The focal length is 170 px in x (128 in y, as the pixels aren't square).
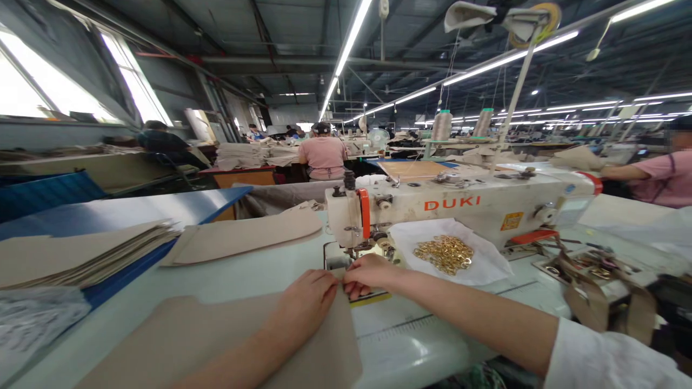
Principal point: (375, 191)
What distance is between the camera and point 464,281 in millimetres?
305

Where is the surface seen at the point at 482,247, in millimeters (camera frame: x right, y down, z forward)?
(222, 155, 362)

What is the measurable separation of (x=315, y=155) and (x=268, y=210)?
75.6 centimetres

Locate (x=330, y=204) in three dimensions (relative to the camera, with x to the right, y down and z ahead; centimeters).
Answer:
(-6.5, 2.5, 24.9)

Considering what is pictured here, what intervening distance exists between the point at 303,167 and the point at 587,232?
7.077 ft

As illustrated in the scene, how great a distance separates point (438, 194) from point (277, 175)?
1653mm

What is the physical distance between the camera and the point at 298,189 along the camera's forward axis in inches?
39.90

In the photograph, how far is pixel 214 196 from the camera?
2386mm

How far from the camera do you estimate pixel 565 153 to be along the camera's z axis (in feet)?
3.884

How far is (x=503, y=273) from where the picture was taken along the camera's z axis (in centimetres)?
30.8

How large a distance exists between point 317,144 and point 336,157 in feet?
0.713

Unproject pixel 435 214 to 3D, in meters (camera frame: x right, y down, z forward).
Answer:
(0.099, 0.052, 0.293)

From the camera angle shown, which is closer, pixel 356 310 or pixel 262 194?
pixel 356 310

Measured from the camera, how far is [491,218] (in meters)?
0.350

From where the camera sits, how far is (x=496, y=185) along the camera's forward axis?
308 millimetres

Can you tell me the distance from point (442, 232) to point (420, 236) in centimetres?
6.6

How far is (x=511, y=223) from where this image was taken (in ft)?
1.167

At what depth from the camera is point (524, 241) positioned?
361 millimetres

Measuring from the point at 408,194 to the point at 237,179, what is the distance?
70.56 inches
